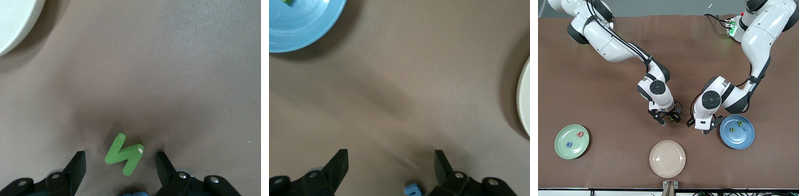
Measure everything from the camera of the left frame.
**Which direction and how far sideways to align the fingertips with the green zigzag letter seen at column 123, row 153?**
right 0.3 cm

**Using the camera on the wrist, should the hand be nudged up or down to point right at the green zigzag letter seen at column 123, row 153?**
up

